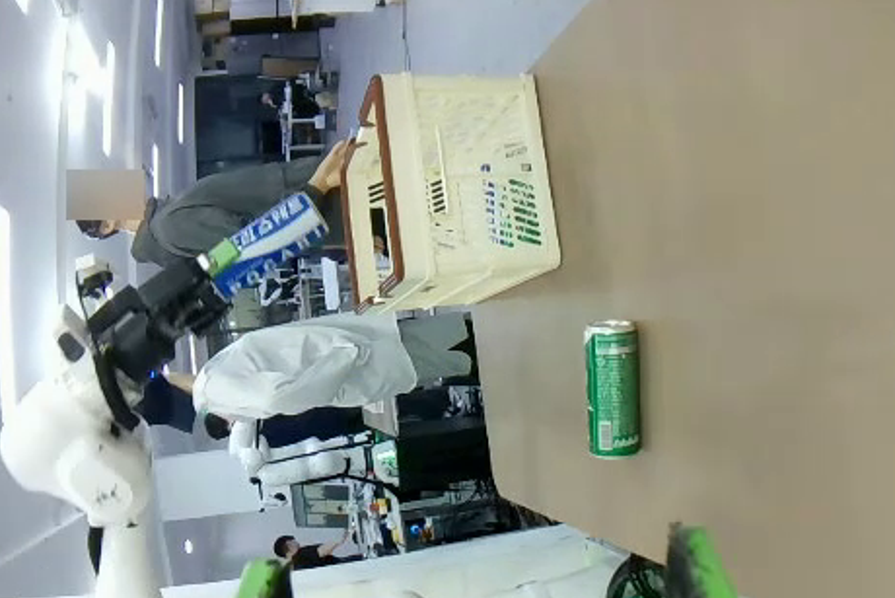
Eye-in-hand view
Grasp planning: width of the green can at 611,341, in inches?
1.9 in
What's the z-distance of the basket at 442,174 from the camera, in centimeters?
78.9 cm
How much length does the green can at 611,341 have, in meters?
0.131 m
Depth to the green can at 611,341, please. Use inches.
26.1 in
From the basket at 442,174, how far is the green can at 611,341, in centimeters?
28.9 cm
